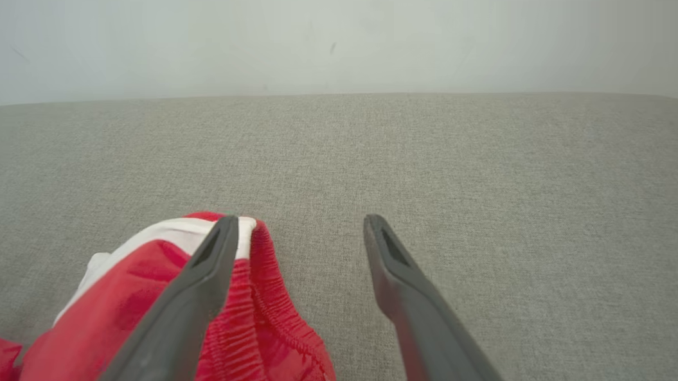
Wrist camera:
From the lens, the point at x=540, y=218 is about 20.5 cm away.
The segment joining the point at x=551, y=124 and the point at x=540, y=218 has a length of 12.1 cm.
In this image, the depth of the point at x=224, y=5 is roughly 40.9 cm.
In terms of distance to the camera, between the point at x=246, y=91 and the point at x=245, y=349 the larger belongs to the point at x=246, y=91.
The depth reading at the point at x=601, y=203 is 21.5 cm.
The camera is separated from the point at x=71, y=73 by 49.8 cm.
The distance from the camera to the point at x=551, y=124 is 28.3 cm.
